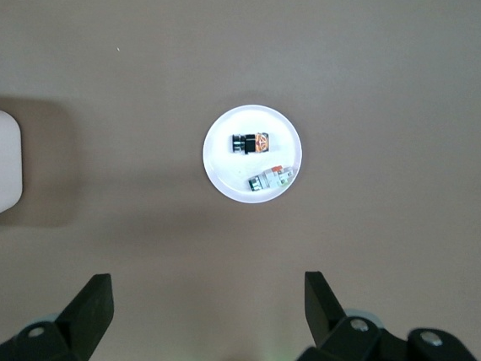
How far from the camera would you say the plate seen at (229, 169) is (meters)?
0.632
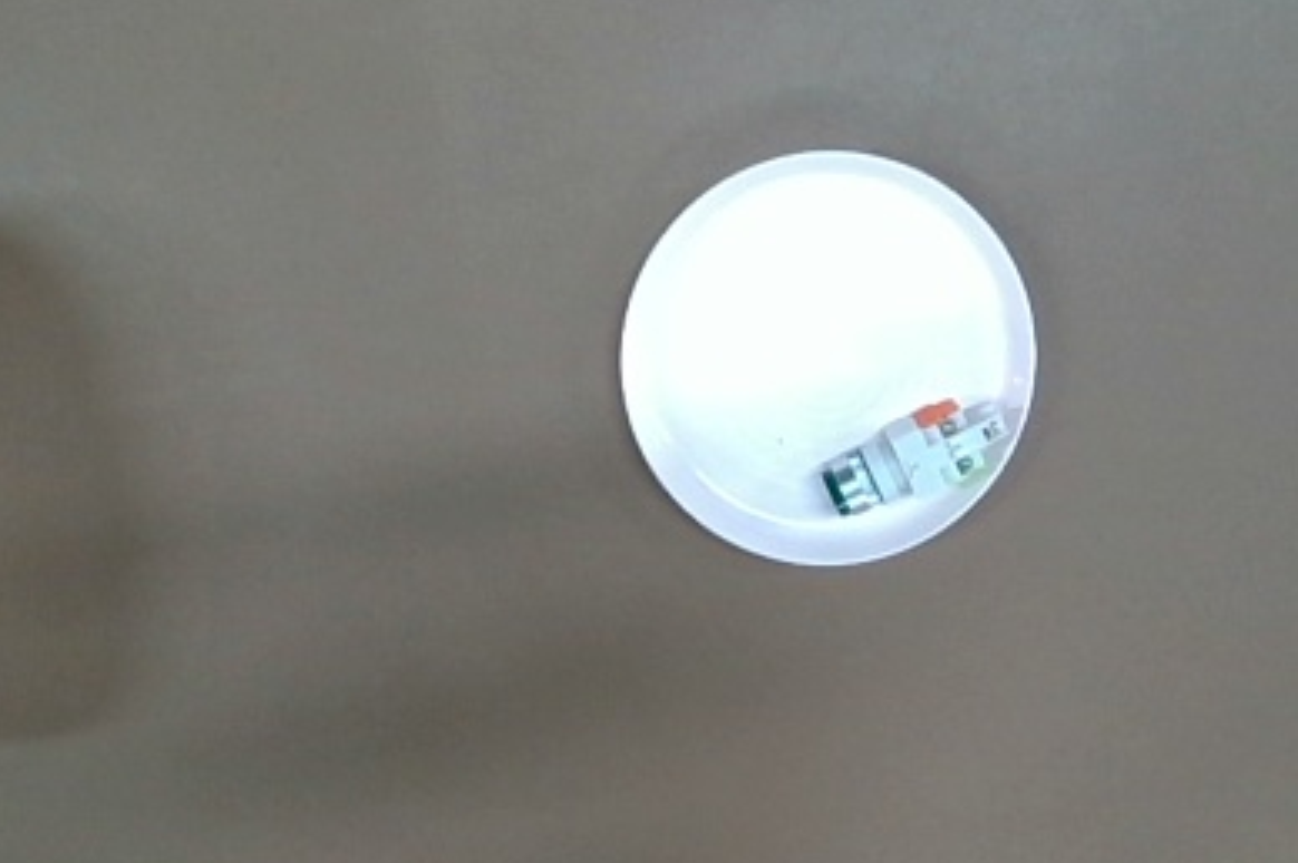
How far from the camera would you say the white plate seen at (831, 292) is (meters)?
0.585
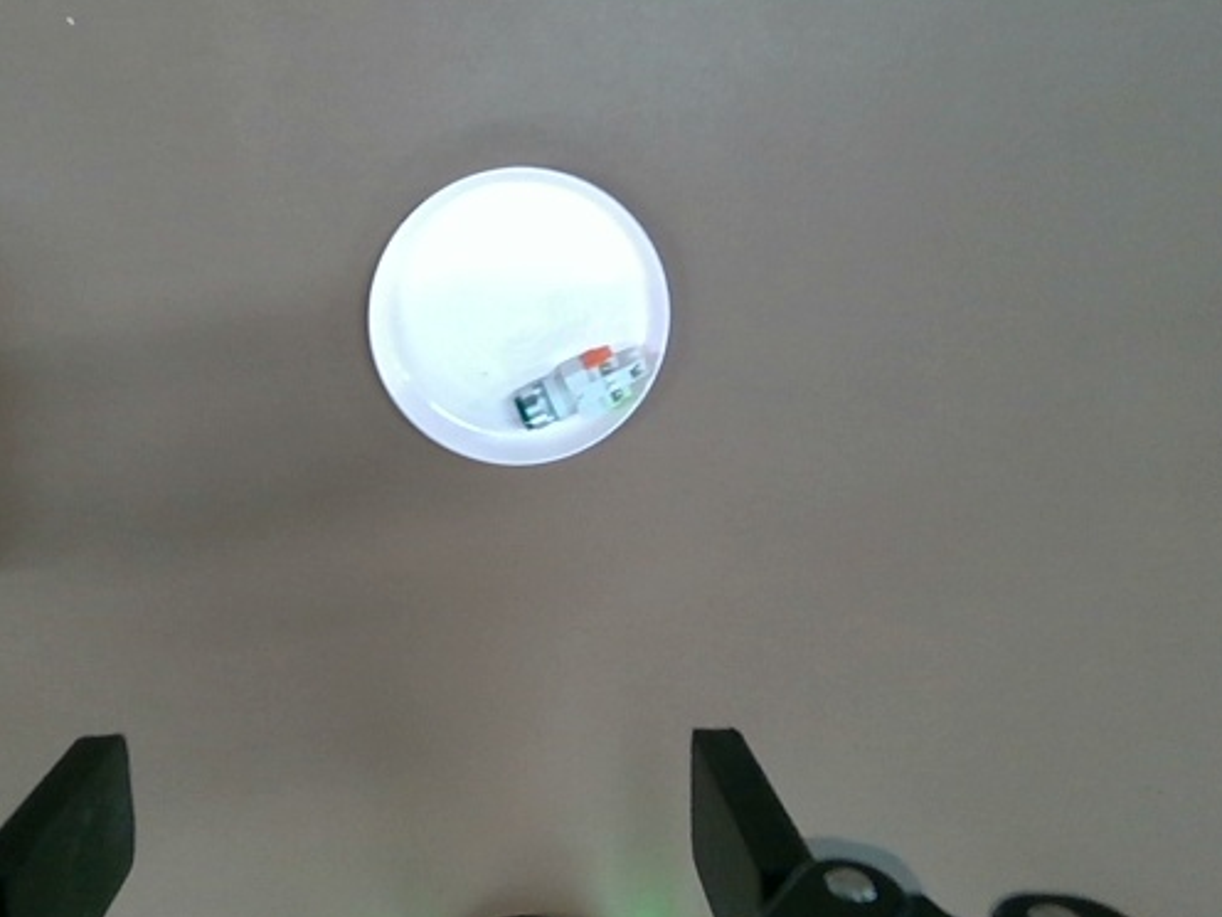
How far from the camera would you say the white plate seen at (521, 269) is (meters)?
0.595
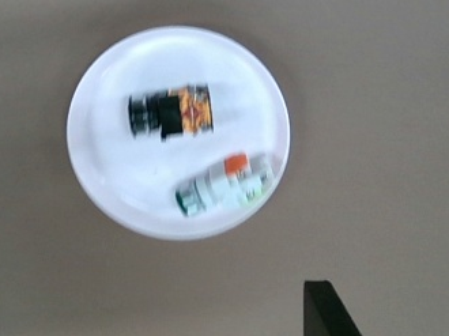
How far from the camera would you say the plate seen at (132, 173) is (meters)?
0.464
